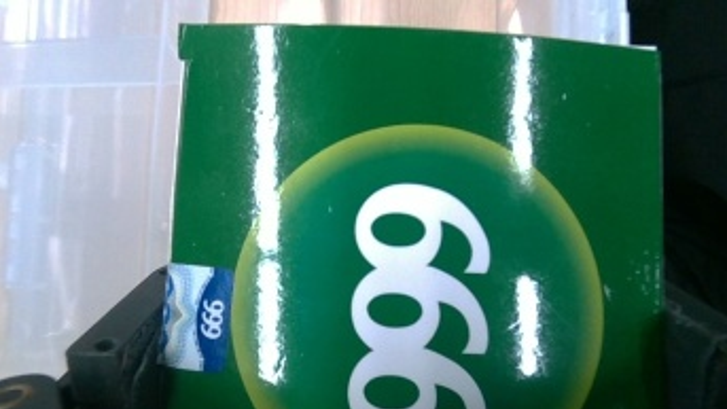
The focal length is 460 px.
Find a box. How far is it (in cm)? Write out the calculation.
Position in the image: (416, 287)
Opposite edges: (173, 265), (661, 267)
Size in the image = sqrt((661 - 173)^2 + (267 - 265)^2) = 488 px
Physical size ≈ 7.8 cm
Distance from the camera = focal length * physical size / size in the image = 460 * 7.8 / 488 = 7.4 cm
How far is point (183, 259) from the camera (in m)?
0.074
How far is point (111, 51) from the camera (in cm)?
27.8
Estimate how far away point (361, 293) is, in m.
0.073
